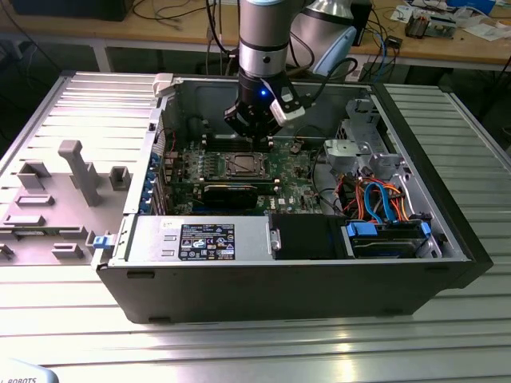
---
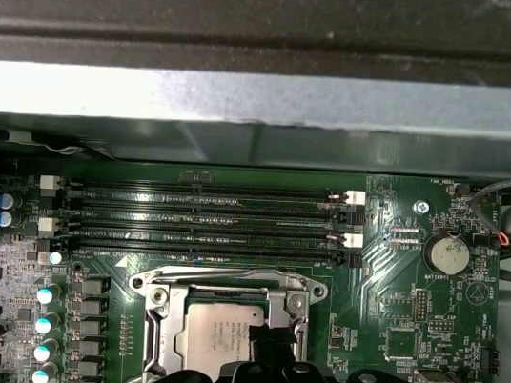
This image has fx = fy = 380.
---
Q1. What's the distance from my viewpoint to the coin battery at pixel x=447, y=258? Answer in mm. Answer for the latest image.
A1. 193 millimeters.

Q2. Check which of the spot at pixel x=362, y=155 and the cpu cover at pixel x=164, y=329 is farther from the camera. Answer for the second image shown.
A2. The cpu cover at pixel x=164, y=329.

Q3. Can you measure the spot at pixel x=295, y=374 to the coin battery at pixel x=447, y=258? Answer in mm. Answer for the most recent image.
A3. 123 millimeters.

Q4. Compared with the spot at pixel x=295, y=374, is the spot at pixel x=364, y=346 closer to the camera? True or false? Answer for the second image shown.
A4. False.

